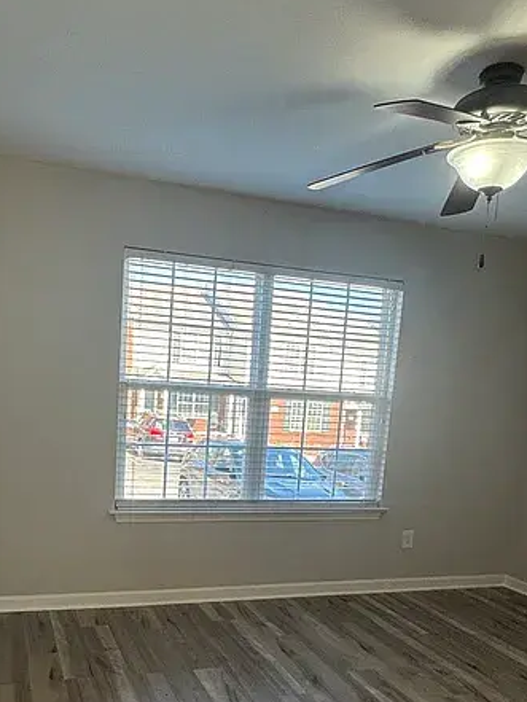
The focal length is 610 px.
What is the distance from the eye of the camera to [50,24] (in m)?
2.22

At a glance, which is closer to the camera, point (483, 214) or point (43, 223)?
point (43, 223)

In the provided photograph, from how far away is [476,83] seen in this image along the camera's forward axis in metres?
2.61

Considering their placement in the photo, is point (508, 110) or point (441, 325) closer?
point (508, 110)

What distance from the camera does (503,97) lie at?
2235 millimetres

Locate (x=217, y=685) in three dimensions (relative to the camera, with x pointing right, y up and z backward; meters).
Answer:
(-0.22, -1.59, -2.61)

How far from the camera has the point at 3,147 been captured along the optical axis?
335cm

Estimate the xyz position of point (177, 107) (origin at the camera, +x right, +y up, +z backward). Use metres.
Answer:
(-0.38, 0.96, -2.81)

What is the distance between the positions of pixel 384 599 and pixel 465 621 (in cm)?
55

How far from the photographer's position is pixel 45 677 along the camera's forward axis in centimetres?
252

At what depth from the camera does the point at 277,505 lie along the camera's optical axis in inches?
159

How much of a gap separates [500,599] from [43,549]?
3.24 metres

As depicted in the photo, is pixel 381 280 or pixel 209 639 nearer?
pixel 209 639

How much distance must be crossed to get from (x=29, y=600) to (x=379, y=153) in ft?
10.1

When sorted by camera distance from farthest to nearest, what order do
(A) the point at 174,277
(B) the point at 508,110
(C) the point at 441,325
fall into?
(C) the point at 441,325 → (A) the point at 174,277 → (B) the point at 508,110

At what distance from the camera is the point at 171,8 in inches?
84.1

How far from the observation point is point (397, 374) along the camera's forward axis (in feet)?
14.5

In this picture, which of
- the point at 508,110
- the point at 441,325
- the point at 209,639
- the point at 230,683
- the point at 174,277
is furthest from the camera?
the point at 441,325

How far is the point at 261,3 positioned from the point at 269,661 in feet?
8.98

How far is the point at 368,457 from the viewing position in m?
4.37

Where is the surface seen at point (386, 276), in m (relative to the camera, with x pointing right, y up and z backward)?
(0.79, 0.42, -4.43)

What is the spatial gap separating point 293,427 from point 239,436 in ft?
1.29

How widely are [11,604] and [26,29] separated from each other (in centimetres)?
282
